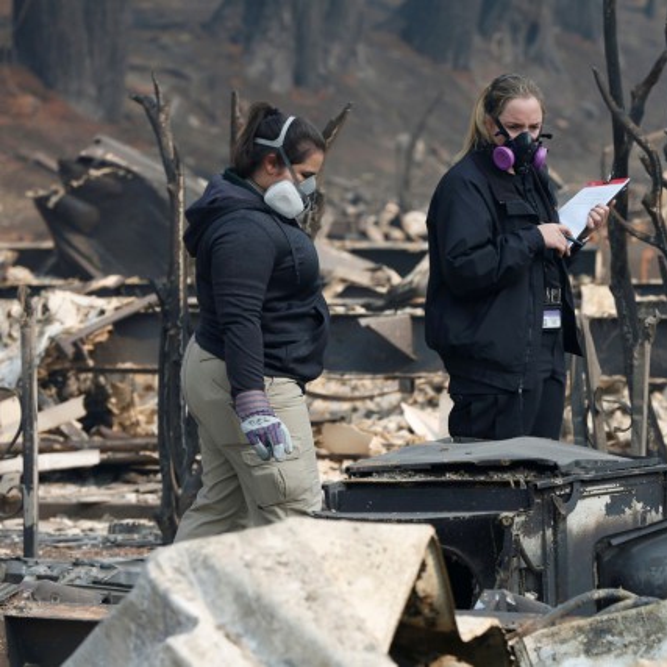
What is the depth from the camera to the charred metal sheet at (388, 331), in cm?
1910.1
